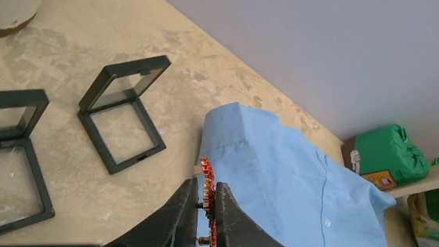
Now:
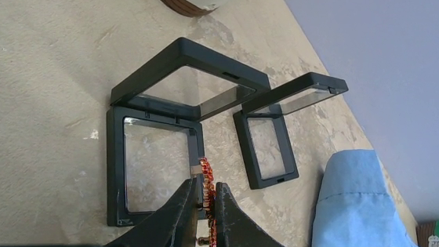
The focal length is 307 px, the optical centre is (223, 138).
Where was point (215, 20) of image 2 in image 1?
[38, 30]
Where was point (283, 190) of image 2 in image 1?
[153, 164]
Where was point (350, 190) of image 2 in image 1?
[215, 146]
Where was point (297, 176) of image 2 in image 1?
[164, 147]
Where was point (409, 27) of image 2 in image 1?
out of view
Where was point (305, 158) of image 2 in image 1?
[180, 125]
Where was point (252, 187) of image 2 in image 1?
[111, 173]
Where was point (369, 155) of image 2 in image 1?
[232, 108]
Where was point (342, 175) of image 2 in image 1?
[211, 133]
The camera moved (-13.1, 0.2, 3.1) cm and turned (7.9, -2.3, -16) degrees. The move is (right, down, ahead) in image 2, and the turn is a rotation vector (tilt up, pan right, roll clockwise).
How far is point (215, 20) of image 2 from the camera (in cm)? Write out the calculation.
Same point in image 1: (38, 30)
Lens distortion: small
Corrected for the turn = (38, 30) rotated by (-7.9, 2.3, 16) degrees = (91, 35)
Disparity in x = 91 - 215 = -124 px
Pixels from centre = 91 - 223 = -132 px
Depth = (focal length × move right - pixels from centre × move ahead) / disparity = (307 × (-13.1) - (-132) × 3.1) / (-124) = (-4021.7 - (-409.2)) / (-124) = -3612.5 / (-124) = 29.1 cm
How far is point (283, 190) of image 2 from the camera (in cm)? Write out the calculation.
Same point in image 1: (153, 164)
Lens distortion: small
Corrected for the turn = (153, 164) rotated by (-7.9, 2.3, 16) degrees = (154, 187)
Disparity in x = 154 - 283 = -129 px
Pixels from centre = 154 - 223 = -69 px
Depth = (focal length × move right - pixels from centre × move ahead) / disparity = (307 × (-13.1) - (-69) × 3.1) / (-129) = (-4021.7 - (-213.9)) / (-129) = -3807.8 / (-129) = 29.5 cm
